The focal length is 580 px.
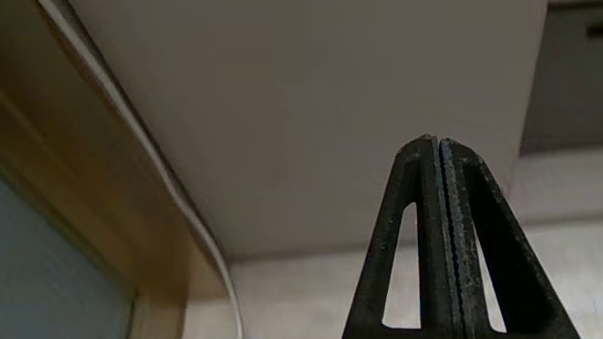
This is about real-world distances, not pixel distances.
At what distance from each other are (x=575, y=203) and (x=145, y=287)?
63.4cm

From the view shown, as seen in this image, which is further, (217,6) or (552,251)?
(552,251)

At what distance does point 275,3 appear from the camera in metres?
0.526

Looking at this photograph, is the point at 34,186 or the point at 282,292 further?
the point at 282,292

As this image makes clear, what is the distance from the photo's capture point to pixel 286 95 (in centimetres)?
62.3

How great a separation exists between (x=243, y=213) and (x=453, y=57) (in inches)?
15.24

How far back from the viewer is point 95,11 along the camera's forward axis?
541mm

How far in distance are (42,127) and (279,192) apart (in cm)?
29.6

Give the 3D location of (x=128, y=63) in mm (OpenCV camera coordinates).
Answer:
(-165, -103, 593)

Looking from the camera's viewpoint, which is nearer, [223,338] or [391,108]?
[391,108]

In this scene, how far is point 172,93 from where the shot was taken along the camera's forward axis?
0.627m

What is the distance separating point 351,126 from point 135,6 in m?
0.255

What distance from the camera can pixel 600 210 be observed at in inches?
32.27

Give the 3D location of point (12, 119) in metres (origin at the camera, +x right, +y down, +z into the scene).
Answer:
(-0.257, -0.044, 0.563)

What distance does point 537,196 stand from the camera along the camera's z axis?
2.763ft

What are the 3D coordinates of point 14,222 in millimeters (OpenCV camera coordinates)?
(-267, 51, 585)

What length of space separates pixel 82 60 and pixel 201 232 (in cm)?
30.9

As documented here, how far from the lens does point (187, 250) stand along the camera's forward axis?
32.85 inches

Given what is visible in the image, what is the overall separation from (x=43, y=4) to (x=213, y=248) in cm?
41.3

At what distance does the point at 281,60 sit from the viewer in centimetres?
58.2

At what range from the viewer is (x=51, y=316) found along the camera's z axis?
63.5 cm
